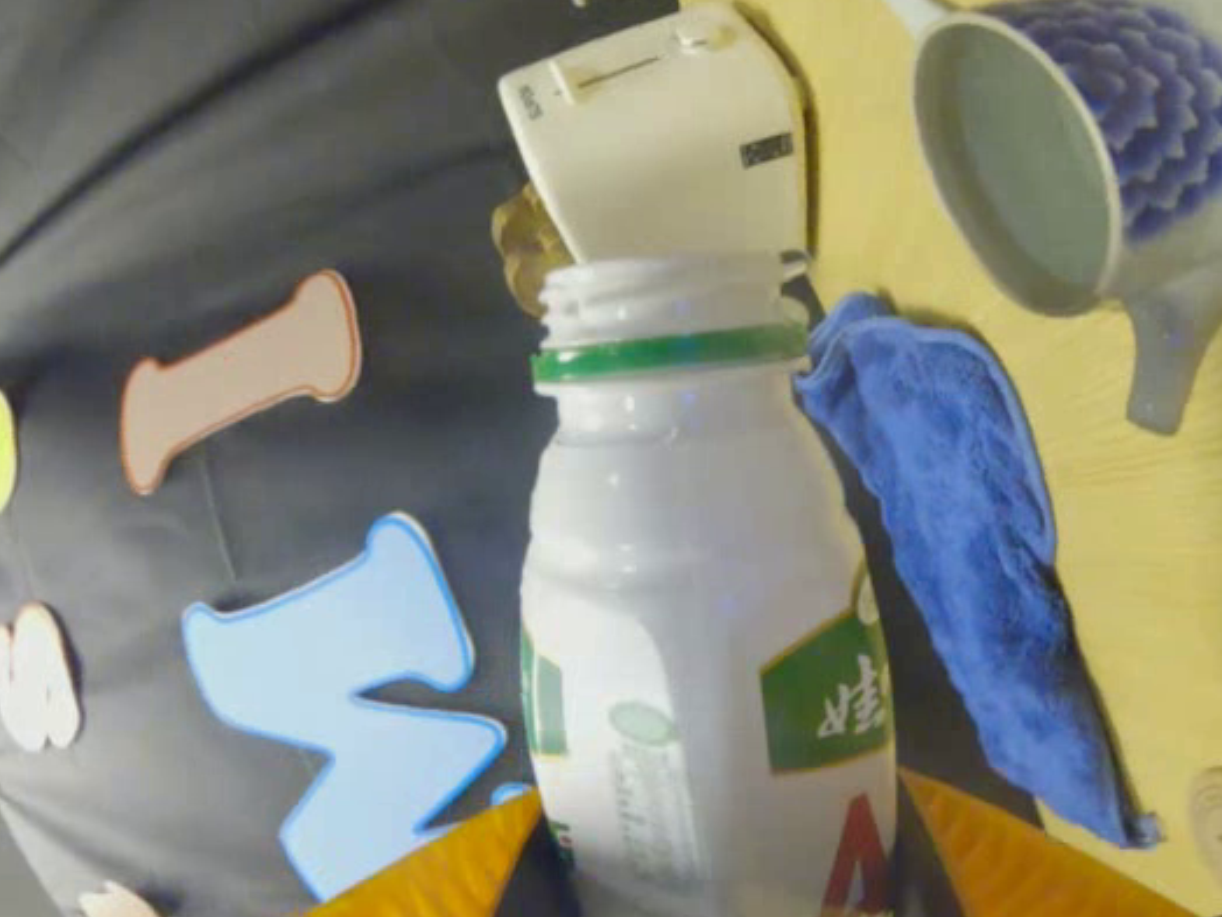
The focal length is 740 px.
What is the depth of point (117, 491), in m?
0.588
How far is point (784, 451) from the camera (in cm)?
10.0
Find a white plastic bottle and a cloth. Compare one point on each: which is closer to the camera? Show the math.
White plastic bottle: pixel (703, 645), depth: about 9.2 cm
Cloth: pixel (910, 400), depth: about 39.4 cm
Comparison: 9.2 < 39.4
Closer to the camera: white plastic bottle
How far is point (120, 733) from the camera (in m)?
0.560
